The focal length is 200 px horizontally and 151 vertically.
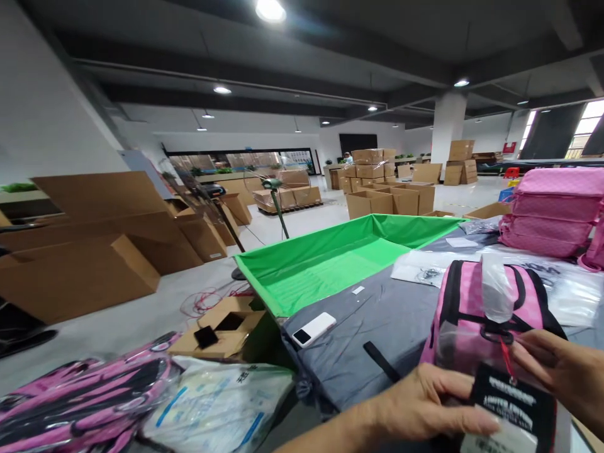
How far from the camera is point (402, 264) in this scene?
96.1 cm

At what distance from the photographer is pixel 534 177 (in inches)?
26.39

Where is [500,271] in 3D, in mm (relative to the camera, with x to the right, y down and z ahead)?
(293, 91, 225)

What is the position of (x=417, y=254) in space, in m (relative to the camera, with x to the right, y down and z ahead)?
(0.656, 0.219, 1.019)

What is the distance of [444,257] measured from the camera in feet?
3.107

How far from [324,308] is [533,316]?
0.705 metres

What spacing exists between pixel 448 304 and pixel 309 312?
63.5 centimetres

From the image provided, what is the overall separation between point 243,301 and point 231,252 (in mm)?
1931

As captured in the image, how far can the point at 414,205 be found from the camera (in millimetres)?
2819

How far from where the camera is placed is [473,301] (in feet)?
0.796

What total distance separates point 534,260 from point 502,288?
42.71 inches

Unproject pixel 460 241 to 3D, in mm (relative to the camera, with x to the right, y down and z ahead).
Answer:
(1023, 133, 1073)

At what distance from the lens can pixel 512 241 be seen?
0.892m

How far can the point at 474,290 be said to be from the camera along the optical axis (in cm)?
25.4

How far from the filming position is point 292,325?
0.774 metres

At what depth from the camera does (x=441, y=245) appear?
42.61 inches
